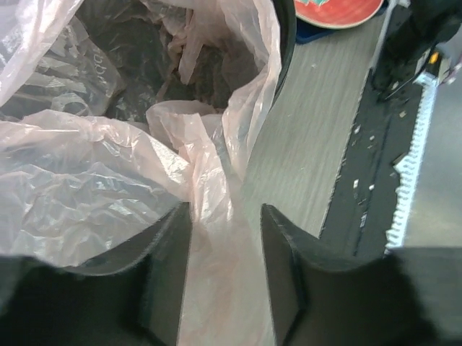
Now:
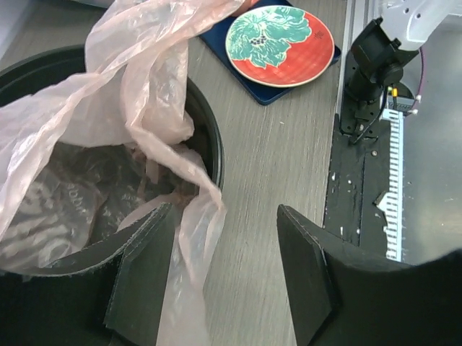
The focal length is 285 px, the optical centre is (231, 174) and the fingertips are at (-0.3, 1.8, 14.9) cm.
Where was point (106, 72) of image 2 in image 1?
out of view
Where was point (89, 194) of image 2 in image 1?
[112, 70]
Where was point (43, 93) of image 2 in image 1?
out of view
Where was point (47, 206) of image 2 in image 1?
[71, 53]
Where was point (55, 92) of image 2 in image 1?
out of view
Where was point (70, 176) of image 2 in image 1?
[94, 43]
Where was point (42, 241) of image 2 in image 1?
[59, 88]
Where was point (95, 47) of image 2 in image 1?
out of view
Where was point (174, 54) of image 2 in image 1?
out of view
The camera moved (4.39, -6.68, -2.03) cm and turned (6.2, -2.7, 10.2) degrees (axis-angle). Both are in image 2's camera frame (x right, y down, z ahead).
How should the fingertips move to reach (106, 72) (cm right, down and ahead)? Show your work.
In image 1: out of view, so can't triangulate
Estimated depth: about 18.4 cm
Right of the camera: about -8.2 cm
Down from the camera: about -6.7 cm
Offset = (right, down, depth) - fingertips = (-8.2, -6.7, 18.4) - (-0.3, 1.8, 14.9) = (-7.9, -8.5, 3.5) cm
Would closing now pinch that exact spot? no
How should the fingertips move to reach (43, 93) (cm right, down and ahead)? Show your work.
In image 1: out of view, so can't triangulate
Estimated depth: about 19.4 cm
Right of the camera: about -13.0 cm
Down from the camera: about -5.6 cm
Offset = (right, down, depth) - fingertips = (-13.0, -5.6, 19.4) - (-0.3, 1.8, 14.9) = (-12.7, -7.4, 4.5) cm
Would closing now pinch that exact spot? no
